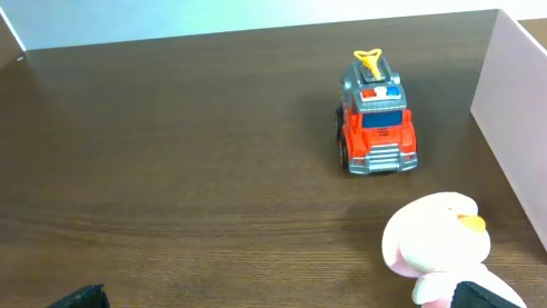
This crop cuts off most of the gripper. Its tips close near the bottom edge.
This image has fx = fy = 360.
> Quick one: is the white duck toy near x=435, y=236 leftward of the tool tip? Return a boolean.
false
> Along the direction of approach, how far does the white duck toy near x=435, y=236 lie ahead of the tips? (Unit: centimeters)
10.7
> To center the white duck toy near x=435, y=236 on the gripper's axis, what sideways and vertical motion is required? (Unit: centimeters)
9.1 to the right; 5.5 down
